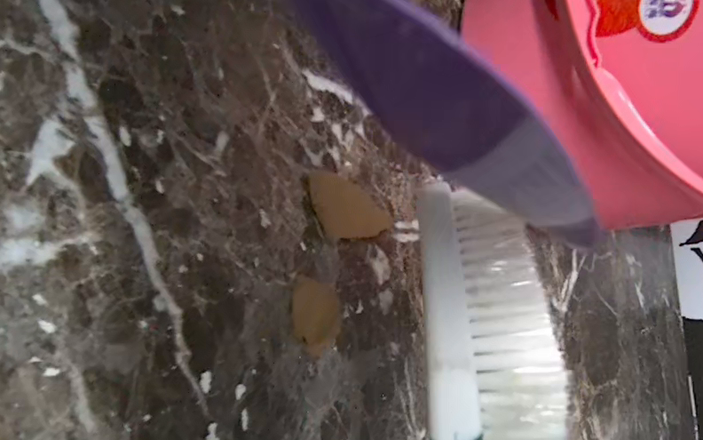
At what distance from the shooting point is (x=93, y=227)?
0.616 ft

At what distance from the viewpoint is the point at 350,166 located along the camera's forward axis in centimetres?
26.3

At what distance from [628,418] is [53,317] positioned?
0.380 metres

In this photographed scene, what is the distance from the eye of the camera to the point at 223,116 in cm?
22.6

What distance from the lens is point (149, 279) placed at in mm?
195

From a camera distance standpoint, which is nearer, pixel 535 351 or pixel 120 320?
pixel 535 351

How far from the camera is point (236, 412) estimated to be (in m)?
0.205

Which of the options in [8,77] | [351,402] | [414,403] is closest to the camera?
[8,77]

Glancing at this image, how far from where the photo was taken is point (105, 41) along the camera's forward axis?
20.3 centimetres

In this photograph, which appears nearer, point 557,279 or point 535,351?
point 535,351

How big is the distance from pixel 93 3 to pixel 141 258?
74mm

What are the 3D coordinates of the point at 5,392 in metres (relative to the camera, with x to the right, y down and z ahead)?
(-0.090, 0.043, 0.163)

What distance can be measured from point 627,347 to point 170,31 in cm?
36.2

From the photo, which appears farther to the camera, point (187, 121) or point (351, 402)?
point (351, 402)

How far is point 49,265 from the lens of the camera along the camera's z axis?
0.178m

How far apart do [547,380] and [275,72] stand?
0.561 ft

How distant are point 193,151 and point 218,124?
0.048 ft

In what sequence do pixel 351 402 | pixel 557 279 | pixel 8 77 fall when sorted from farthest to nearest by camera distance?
pixel 557 279
pixel 351 402
pixel 8 77

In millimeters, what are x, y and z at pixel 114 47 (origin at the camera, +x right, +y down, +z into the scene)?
(-72, -48, 205)

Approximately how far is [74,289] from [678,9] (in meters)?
0.234

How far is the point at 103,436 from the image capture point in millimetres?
176

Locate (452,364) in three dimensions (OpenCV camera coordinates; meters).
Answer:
(0.020, 0.026, 0.112)

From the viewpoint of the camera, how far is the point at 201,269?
20.8cm
